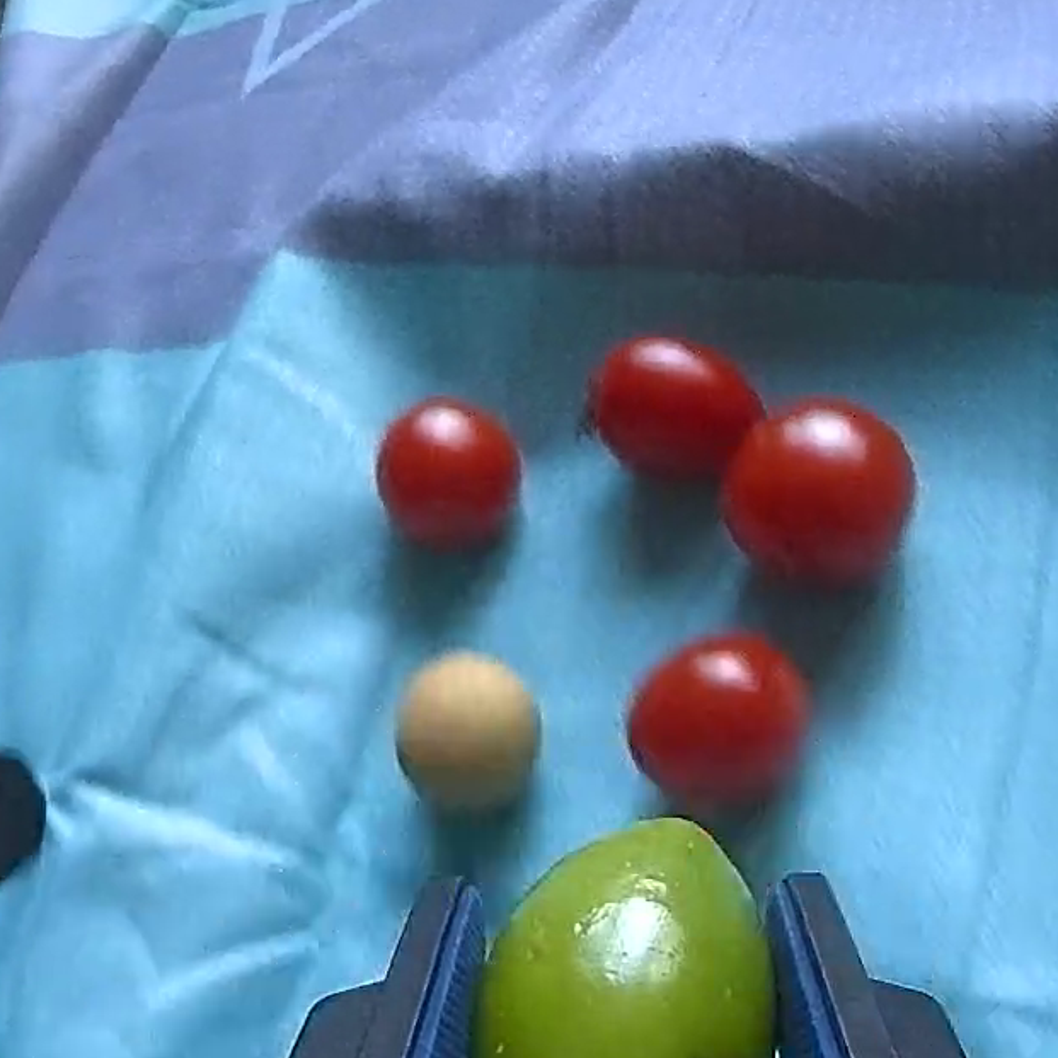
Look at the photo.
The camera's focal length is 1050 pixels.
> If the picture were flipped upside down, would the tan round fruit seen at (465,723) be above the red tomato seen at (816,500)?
yes
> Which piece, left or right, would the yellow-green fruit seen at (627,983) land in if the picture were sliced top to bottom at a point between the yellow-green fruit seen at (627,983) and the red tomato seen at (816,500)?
left
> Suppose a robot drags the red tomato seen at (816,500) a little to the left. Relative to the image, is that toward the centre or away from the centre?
toward the centre
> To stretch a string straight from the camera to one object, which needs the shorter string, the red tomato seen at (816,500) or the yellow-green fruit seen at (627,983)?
the yellow-green fruit
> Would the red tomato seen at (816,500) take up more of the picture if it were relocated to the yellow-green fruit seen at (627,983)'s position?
yes
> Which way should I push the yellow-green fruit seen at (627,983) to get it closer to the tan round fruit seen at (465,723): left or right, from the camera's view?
left
